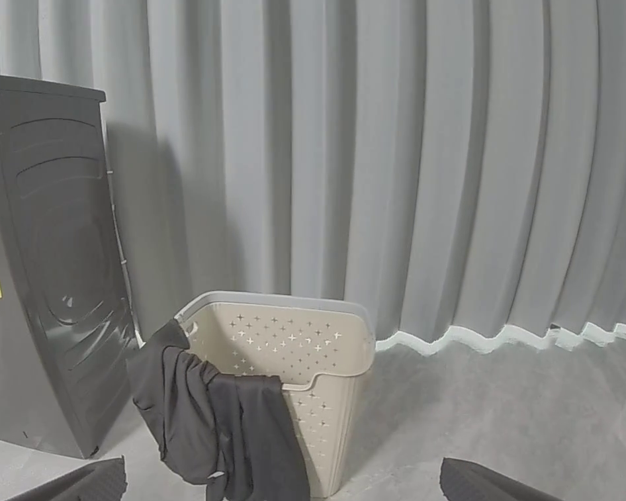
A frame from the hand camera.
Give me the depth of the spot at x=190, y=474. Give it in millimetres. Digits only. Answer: 508
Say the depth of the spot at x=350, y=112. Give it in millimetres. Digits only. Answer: 992
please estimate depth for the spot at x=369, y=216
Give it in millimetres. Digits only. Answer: 1080
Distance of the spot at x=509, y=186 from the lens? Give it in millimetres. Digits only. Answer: 1058
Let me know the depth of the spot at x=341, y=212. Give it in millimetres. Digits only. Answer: 1070
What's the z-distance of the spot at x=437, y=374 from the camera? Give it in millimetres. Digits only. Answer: 1044
